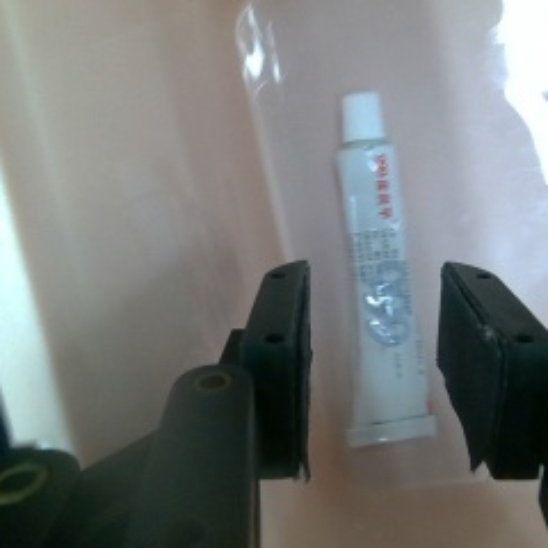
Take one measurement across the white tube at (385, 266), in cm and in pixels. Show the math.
Actual size ≈ 13.1 cm
Endpoints: (380, 102), (391, 440)
Size in the image = √((391 - 380)² + (440 - 102)²) = 338 px
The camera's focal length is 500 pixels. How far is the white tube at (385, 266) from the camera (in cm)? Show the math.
Distance = focal length · actual size / size in the image = 500 · 13.1 / 338 = 19.4 cm
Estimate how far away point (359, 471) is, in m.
0.209
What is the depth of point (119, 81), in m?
0.088
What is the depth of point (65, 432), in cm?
7.9
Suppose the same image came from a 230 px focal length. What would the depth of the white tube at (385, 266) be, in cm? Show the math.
Distance = focal length · actual size / size in the image = 230 · 13.1 / 338 = 8.9 cm
